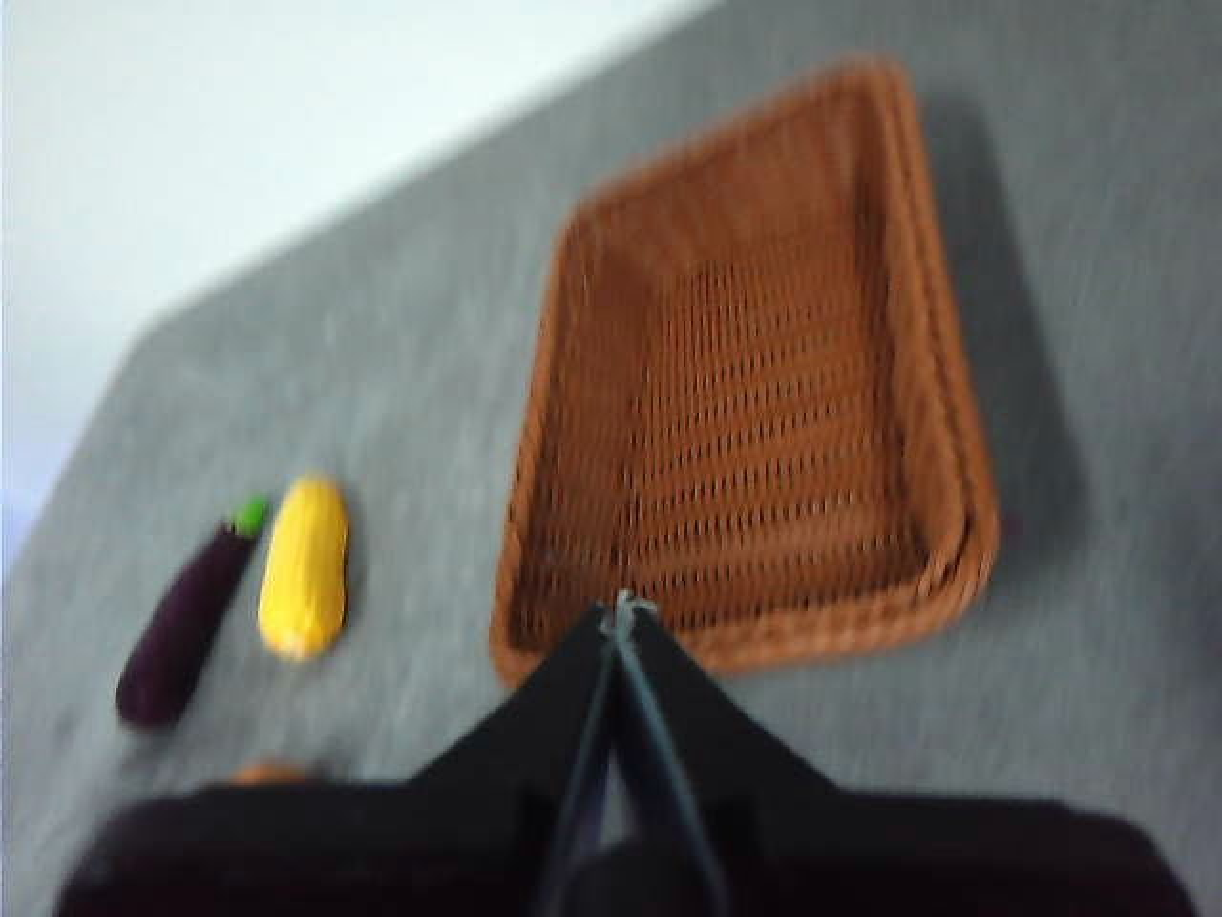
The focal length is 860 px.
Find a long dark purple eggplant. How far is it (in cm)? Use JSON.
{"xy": [167, 660], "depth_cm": 54.3}
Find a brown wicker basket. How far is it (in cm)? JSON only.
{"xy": [753, 447], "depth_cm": 37.5}
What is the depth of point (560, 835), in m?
0.08
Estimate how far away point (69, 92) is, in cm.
74.7
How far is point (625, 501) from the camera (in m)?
0.40
